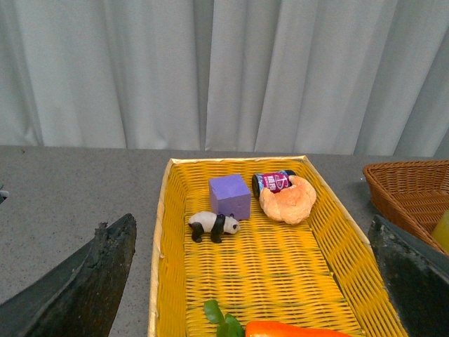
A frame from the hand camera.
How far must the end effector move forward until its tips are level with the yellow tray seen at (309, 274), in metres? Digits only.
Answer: 0.196
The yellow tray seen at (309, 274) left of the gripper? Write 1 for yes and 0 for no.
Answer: 0
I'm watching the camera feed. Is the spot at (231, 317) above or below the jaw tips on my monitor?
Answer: below
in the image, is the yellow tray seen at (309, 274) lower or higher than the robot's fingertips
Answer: lower
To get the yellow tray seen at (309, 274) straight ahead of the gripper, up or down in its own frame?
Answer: down
